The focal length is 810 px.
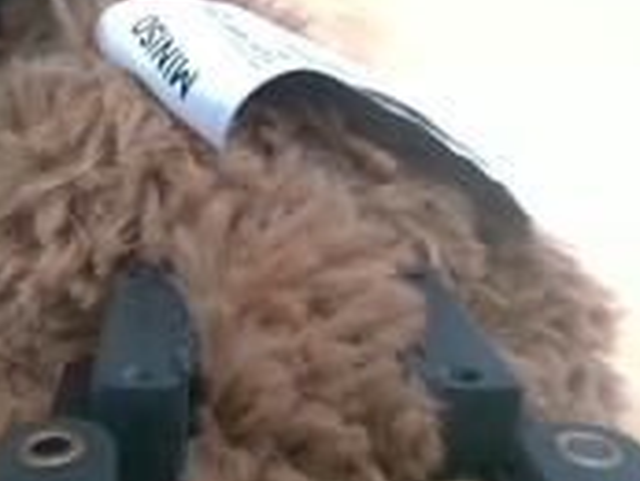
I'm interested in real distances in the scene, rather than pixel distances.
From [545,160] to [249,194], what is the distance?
8.02 inches

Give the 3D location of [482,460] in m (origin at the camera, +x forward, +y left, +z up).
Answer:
(0.079, -0.015, -0.021)

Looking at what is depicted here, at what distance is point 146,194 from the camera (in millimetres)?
98

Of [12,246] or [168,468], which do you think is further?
[12,246]

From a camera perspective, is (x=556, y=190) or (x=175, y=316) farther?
(x=556, y=190)

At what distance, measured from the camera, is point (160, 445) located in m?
0.074

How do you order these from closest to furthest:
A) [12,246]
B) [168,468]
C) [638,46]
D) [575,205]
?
[168,468] → [12,246] → [575,205] → [638,46]

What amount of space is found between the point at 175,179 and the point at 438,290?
0.111ft

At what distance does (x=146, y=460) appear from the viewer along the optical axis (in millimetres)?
74

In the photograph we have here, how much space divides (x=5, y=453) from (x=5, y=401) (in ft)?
0.081

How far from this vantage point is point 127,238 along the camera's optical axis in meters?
0.096

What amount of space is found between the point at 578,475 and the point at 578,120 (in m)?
0.248

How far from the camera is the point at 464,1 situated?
0.359m

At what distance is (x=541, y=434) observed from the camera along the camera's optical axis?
0.256ft

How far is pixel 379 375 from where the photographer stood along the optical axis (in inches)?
3.20

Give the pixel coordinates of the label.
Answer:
(216, 61)

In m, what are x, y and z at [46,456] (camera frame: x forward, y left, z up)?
(0.067, 0.024, -0.019)

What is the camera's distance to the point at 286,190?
3.86 inches
